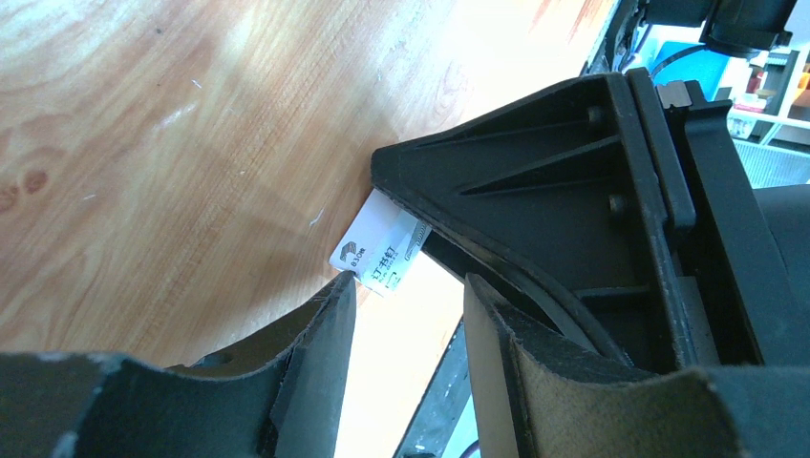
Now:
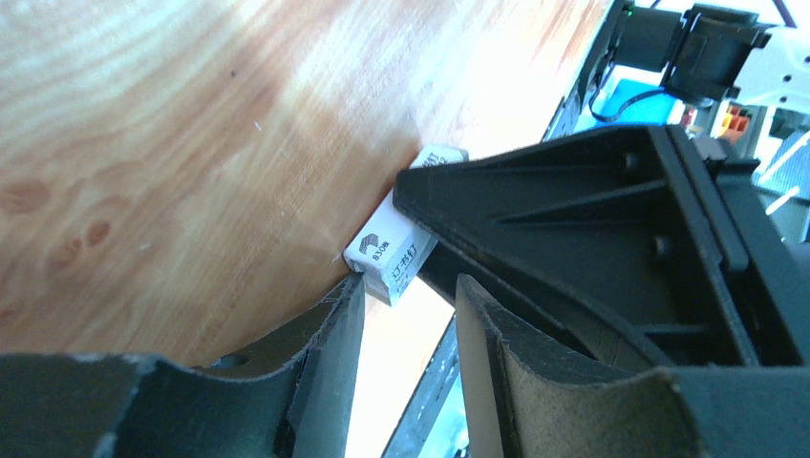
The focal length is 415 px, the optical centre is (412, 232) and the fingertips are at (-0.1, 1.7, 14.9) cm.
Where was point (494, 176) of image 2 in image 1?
[461, 146]
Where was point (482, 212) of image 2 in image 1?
[448, 185]
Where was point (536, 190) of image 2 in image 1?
[502, 156]
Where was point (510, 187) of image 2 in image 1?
[477, 156]
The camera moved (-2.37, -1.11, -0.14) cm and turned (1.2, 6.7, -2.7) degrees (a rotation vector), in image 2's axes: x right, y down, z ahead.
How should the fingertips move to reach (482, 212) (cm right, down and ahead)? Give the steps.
Match in image 1: (448, 185)
Lens distortion: small
With the camera's turn undone = (448, 185) rotated by (-1.2, -6.7, 2.7) degrees = (401, 195)
Shift in x = 401 - 482 = -81 px
Pixels from centre = 401 - 412 = -11 px
Depth = (focal length * move right - pixels from centre * move ahead) / shift = (415 * (-2.37) - (-11) * (-0.14)) / (-81) = (-983.55 - 1.54) / (-81) = -985.09 / (-81) = 12.2 cm
Right of the camera = (x - centre x) * depth / focal length = (482 - 412) * 12.2 / 415 = 2.1 cm
Down from the camera = (y - centre y) * depth / focal length = (212 - 232) * 12.2 / 415 = -0.6 cm
Offset = (right, down, depth) - fingertips = (2.1, -0.6, 12.2) - (-0.1, 1.7, 14.9) = (2.2, -2.3, -2.7) cm
Between the fingers? no
